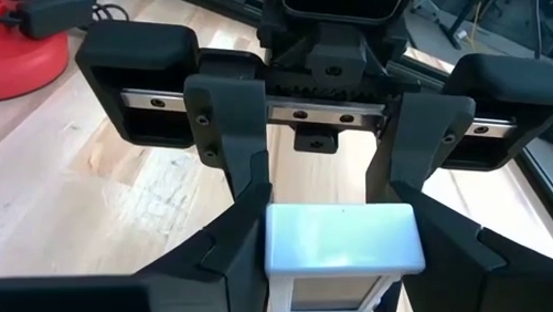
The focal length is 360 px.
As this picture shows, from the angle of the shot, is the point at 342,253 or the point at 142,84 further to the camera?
the point at 142,84

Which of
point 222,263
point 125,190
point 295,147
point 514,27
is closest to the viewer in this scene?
point 222,263

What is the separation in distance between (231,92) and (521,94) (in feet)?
0.354

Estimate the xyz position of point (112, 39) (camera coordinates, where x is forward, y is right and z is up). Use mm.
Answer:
(131, -58, 42)

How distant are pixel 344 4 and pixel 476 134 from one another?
7.7 centimetres

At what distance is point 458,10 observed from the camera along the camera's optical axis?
3.709m

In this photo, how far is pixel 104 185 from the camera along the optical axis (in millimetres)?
252

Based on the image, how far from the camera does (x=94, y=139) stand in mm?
276

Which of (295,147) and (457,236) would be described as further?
(295,147)

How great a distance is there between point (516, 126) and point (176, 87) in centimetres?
13.8

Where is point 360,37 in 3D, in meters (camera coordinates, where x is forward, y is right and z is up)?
(0.140, 0.034, 0.047)

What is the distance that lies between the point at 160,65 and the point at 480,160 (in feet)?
0.469

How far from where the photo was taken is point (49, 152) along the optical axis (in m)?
0.256

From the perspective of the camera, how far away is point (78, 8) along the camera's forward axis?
31.3cm

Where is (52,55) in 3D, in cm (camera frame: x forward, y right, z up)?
(29.7, -17.8, 8.0)

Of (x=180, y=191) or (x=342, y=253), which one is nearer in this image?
(x=342, y=253)

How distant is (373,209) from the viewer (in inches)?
3.39

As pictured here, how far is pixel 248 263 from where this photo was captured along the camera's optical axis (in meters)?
0.076

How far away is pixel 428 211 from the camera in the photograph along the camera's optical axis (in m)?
0.081

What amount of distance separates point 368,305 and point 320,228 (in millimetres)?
38

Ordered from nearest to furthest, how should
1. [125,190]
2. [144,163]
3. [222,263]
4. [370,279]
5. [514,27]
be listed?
[222,263] < [370,279] < [125,190] < [144,163] < [514,27]

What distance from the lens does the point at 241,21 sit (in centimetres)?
50.3

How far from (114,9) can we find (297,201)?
0.996ft
